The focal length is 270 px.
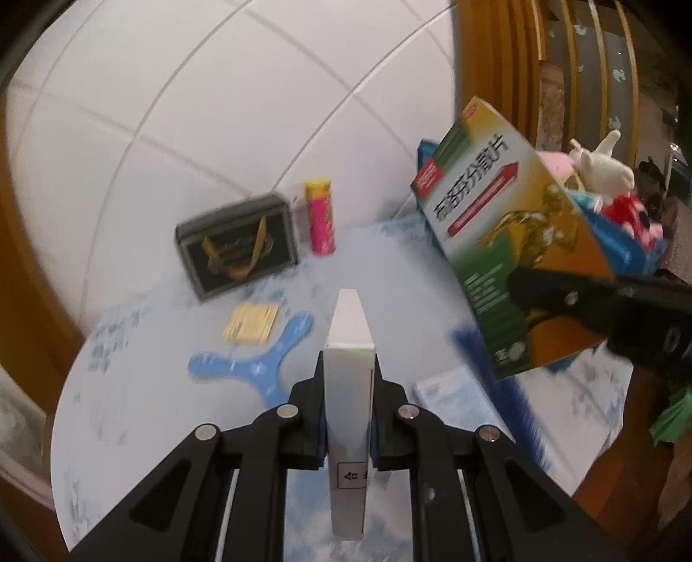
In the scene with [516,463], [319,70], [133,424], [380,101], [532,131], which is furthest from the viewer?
[532,131]

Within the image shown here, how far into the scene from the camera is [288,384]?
0.428m

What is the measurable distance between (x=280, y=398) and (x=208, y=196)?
540 millimetres

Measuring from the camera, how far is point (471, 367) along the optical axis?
0.429m

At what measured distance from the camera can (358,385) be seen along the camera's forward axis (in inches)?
2.81

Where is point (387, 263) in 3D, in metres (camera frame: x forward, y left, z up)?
(0.696, -0.111, 0.072)

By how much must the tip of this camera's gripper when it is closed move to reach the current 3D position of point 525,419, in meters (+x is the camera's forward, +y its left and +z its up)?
(0.197, -0.296, -0.176)

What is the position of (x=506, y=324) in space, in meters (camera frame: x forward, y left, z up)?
(0.105, -0.073, -0.015)

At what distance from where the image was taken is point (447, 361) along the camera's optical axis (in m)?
0.448

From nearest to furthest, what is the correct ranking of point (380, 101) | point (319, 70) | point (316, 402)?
1. point (316, 402)
2. point (319, 70)
3. point (380, 101)

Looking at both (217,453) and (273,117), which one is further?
(273,117)

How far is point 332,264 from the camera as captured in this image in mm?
703

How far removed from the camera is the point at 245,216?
558 mm

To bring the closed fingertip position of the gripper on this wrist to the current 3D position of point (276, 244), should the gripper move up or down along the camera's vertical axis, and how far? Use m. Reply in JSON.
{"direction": "up", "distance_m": 0.152}

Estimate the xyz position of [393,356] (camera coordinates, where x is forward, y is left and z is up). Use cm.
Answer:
(46.8, -8.8, -11.7)

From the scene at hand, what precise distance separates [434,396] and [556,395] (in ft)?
0.845

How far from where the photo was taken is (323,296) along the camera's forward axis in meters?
0.605

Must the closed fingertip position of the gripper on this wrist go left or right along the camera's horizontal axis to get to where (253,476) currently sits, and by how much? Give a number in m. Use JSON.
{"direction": "left", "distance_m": 0.022}

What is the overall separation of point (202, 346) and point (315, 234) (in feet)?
1.343

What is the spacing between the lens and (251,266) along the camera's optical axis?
0.627m

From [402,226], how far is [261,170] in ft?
1.595

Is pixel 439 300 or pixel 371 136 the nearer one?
pixel 439 300

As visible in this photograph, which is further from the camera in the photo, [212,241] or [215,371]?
[212,241]

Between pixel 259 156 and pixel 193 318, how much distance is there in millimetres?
447

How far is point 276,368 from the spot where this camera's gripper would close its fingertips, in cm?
35.5

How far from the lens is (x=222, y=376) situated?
43.9 centimetres

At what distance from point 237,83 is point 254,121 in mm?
122
